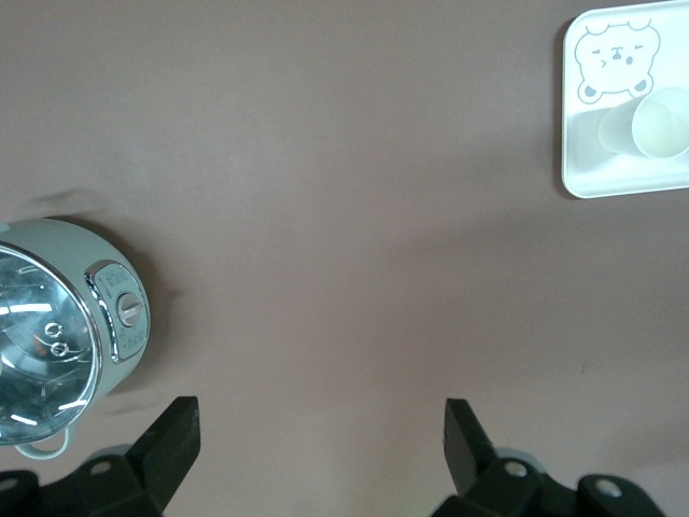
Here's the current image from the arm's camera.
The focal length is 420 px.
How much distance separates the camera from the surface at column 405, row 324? about 58.8 cm
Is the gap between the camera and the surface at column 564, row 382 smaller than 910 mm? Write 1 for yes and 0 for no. 1
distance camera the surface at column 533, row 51 about 50.8 cm
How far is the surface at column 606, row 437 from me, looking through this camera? about 63.0 cm
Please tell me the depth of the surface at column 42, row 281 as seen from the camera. about 49.8 cm
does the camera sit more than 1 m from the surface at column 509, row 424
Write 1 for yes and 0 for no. 0
